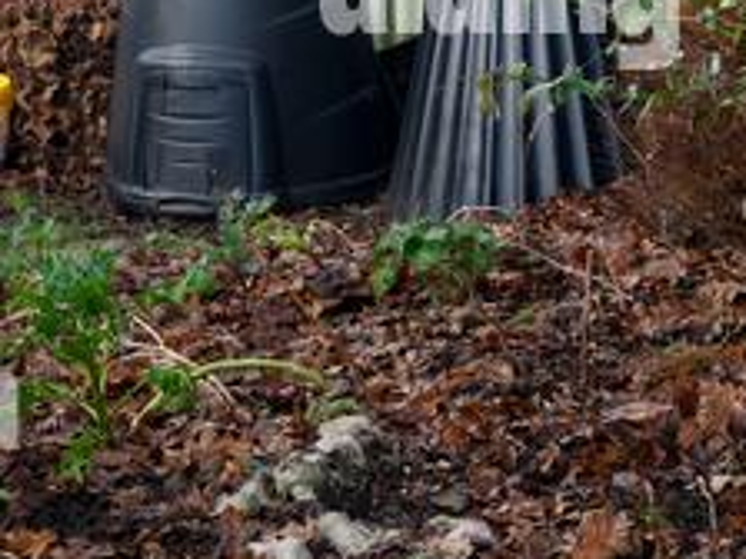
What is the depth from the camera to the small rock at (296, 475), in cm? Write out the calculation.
Edges: (272, 476), (327, 476)
Physical size across the line of sight ≈ 6.9 cm
Size in pixels = 327 - 272 = 55 px
Focal length ≈ 1820 px
Depth = focal length × physical size / size in pixels = 1820 × 6.9 / 55 = 228.3 cm
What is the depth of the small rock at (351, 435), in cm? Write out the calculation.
Edges: (316, 438), (378, 438)
Physical size across the line of sight ≈ 8.5 cm
Size in pixels = 378 - 316 = 62 px
Depth = focal length × physical size / size in pixels = 1820 × 8.5 / 62 = 249.5 cm
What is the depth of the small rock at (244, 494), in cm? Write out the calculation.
Edges: (216, 514), (271, 474)
Physical size across the line of sight ≈ 8.4 cm
Size in pixels = √((271 - 216)² + (514 - 474)²) = 68 px
Depth = focal length × physical size / size in pixels = 1820 × 8.4 / 68 = 224.8 cm
